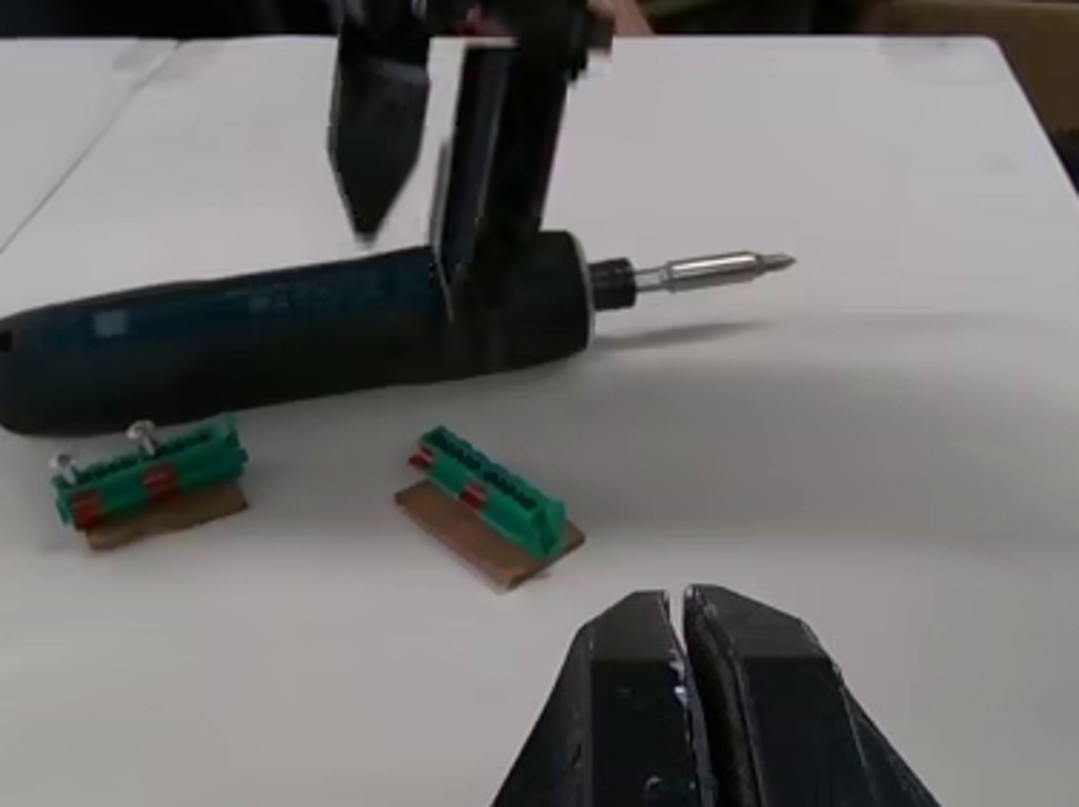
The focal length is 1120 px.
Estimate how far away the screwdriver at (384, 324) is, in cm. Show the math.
True size ~ 3.6 cm
Endpoints: (375, 257), (393, 384)
Apparent size = sqrt((393 - 375)**2 + (384 - 257)**2) = 128 px
Distance = focal length * true size / apparent size = 1120 * 3.6 / 128 = 31.5 cm
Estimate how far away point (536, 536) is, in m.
0.28
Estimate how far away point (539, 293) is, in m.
0.32
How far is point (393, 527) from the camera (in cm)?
29.1
